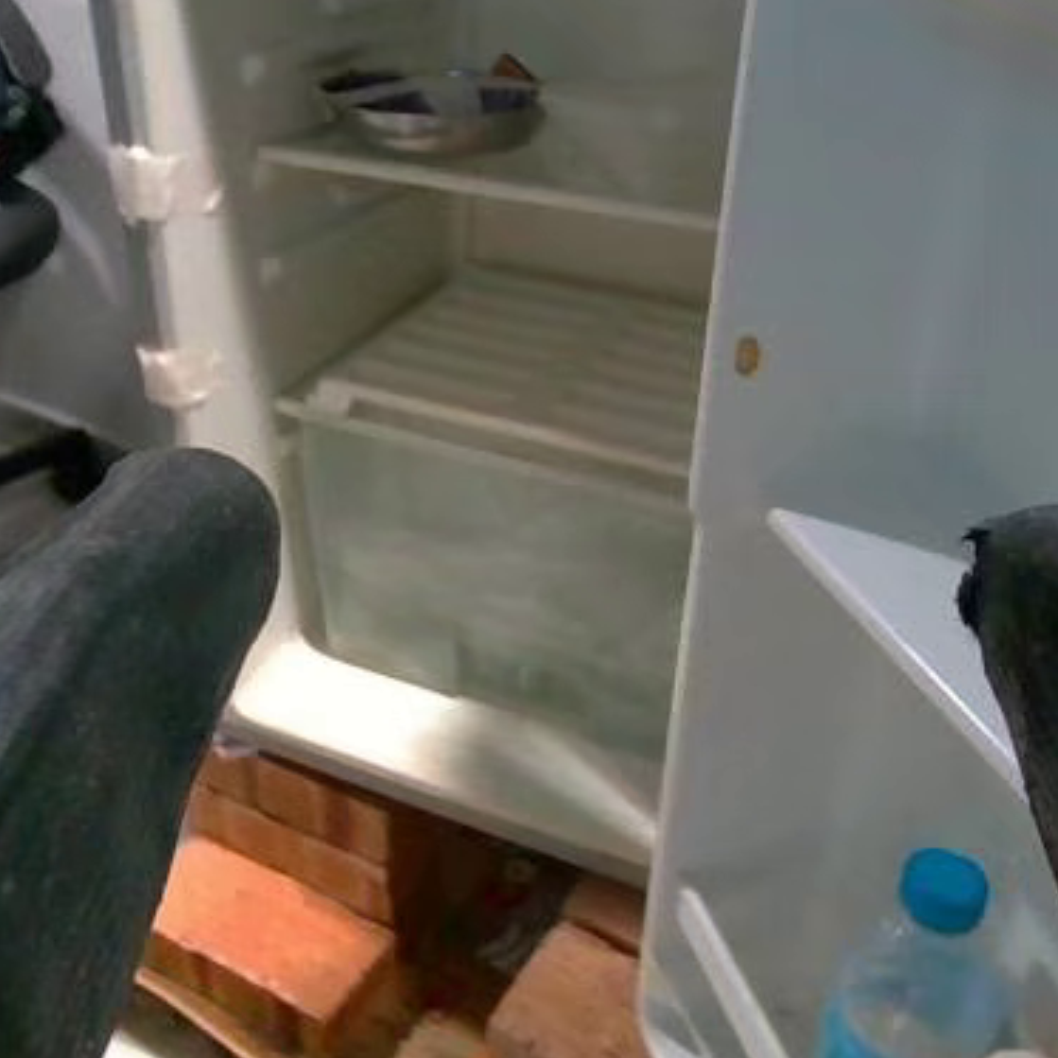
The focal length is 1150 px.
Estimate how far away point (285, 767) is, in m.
0.899
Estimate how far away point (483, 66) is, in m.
0.906
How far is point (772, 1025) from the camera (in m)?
0.526
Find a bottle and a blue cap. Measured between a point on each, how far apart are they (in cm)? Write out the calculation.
Bottle: at (917, 1008), depth ≈ 46.3 cm
Blue cap: at (943, 889), depth ≈ 44.0 cm
Gap in the image plane ≈ 5.7 cm
Depth gap = 46.3 - 44.0 = 2.3 cm
Distance = √(gap in the image plane² + depth gap²) = √(5.7² + 2.3²) = 6.1 cm
